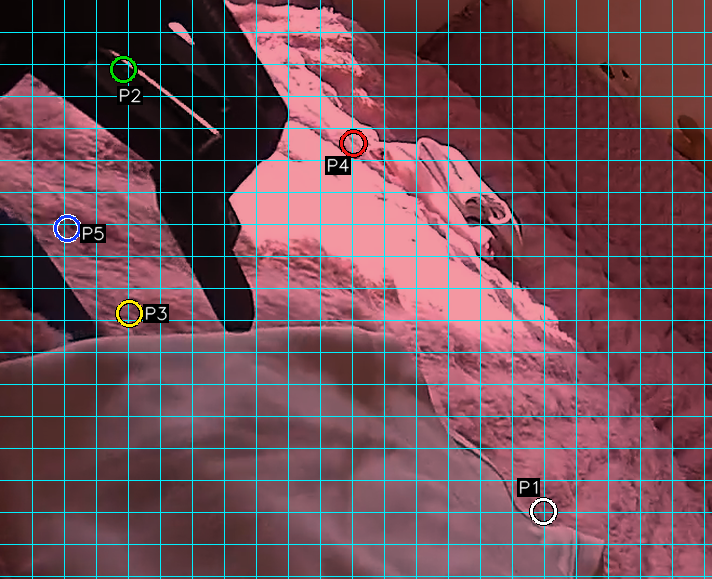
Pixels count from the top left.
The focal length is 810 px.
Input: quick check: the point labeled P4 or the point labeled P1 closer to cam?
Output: the point labeled P1
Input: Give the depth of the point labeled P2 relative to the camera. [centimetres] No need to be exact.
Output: around 20 centimetres
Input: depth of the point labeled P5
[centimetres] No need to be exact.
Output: around 30 centimetres
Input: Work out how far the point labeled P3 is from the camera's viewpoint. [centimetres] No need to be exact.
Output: around 28 centimetres
